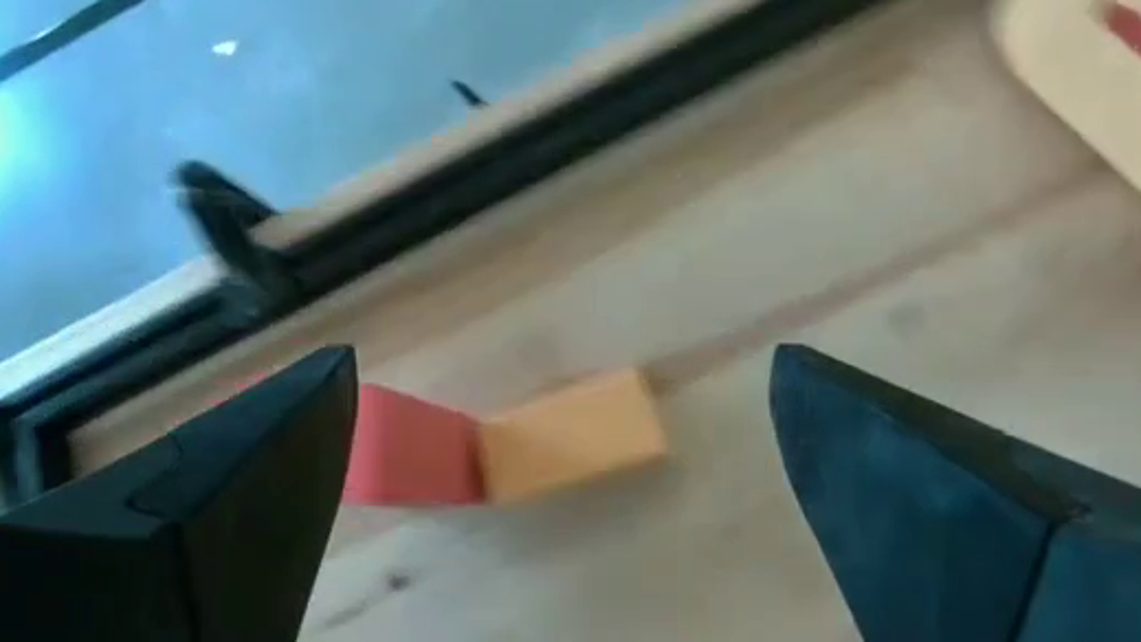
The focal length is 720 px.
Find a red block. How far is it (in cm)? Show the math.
Location: (407, 449)
Edge pixels: (415, 396), (415, 504)
Apparent size = 504 - 396 = 108 px
Physical size: about 2.9 cm
Distance from the camera = focal length * physical size / apparent size = 720 * 2.9 / 108 = 19.3 cm
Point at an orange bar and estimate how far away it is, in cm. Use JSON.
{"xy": [566, 432], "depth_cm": 24.2}
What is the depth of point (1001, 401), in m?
0.224
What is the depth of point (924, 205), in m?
0.249
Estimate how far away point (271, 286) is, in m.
0.274
